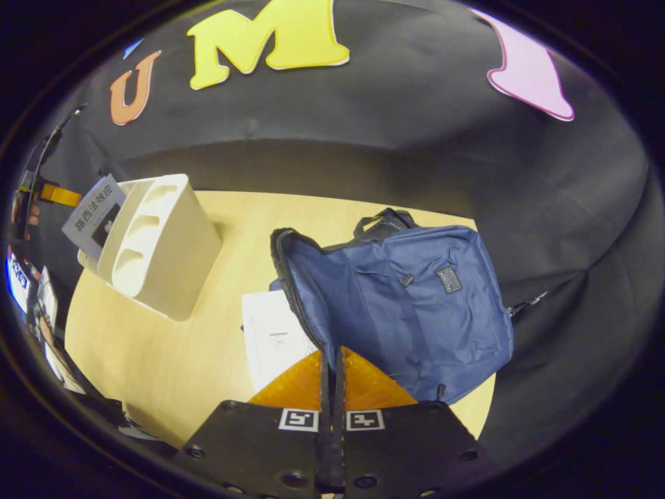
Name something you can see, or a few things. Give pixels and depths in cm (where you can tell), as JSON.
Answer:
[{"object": "bookshelf", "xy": [161, 242], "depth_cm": 27.8}, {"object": "blue schoolbag", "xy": [418, 305]}, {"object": "wooden table", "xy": [154, 360], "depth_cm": 30.3}, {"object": "white book", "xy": [272, 339]}]

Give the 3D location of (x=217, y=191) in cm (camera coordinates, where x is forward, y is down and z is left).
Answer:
(62.3, -21.1, 35.3)

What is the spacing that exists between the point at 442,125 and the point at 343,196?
314 millimetres

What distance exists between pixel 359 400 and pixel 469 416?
366mm

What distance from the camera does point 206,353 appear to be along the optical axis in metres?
0.33

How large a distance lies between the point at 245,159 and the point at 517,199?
0.64m

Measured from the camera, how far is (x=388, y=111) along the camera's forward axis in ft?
1.06

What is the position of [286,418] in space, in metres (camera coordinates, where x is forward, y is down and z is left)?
(0.057, 0.066, 0.016)

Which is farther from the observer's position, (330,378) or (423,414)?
(330,378)

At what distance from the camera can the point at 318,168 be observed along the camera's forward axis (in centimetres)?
48.1

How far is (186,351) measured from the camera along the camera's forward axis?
0.33 metres

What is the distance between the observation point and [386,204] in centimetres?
55.7

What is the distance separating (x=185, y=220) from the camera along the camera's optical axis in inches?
13.18

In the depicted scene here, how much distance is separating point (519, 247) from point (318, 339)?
63.3 centimetres

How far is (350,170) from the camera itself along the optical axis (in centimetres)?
46.9

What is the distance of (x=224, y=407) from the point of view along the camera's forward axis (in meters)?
0.06

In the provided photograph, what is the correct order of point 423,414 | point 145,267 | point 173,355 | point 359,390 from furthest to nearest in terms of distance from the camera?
point 173,355 > point 145,267 > point 359,390 > point 423,414

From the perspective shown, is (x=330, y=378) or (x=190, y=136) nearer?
(x=330, y=378)
